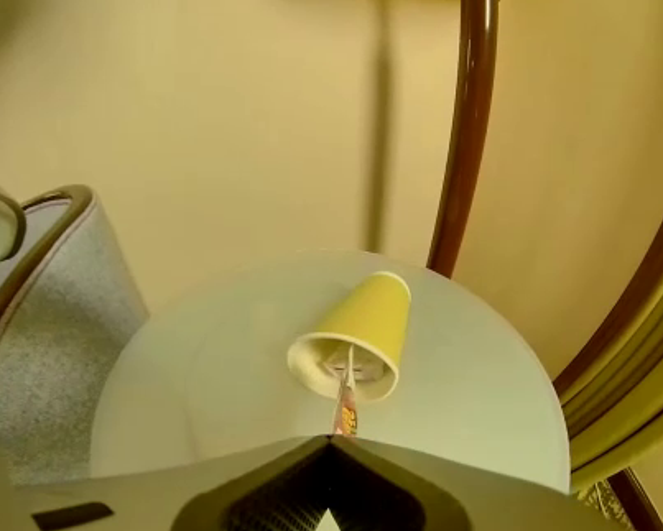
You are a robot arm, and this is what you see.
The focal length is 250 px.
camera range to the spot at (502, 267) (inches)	27
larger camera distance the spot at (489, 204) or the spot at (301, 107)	spot at (489, 204)
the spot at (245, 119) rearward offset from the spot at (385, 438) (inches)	14
